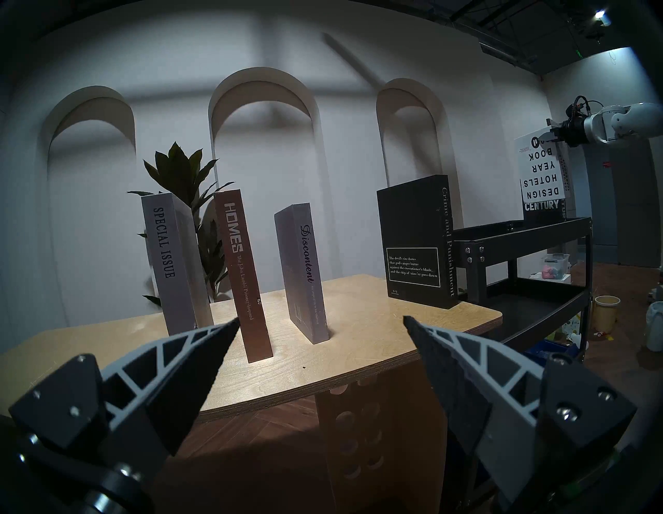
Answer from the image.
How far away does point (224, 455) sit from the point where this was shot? Around 1035 mm
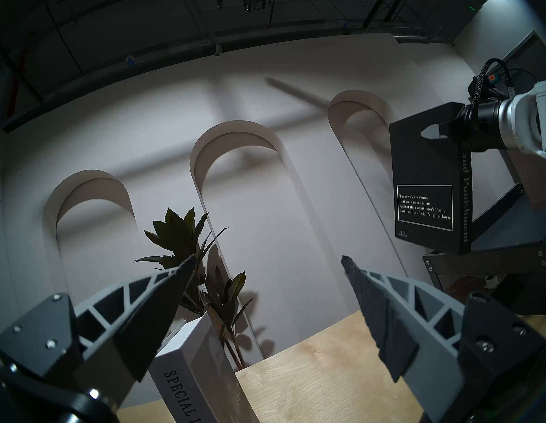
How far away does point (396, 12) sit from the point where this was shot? Around 3015 mm
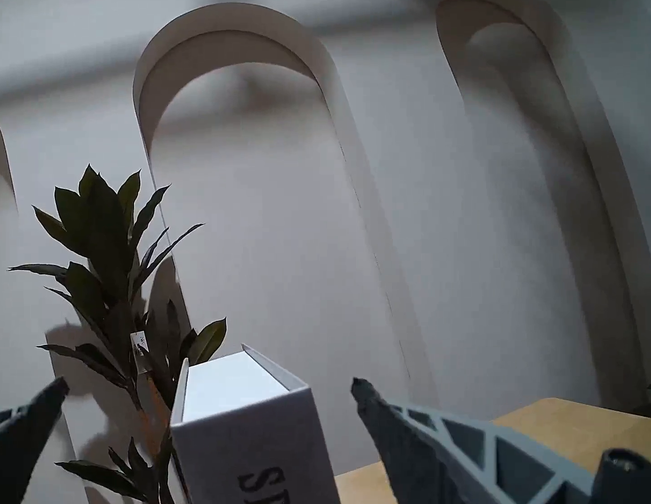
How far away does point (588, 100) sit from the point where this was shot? Around 2195 mm
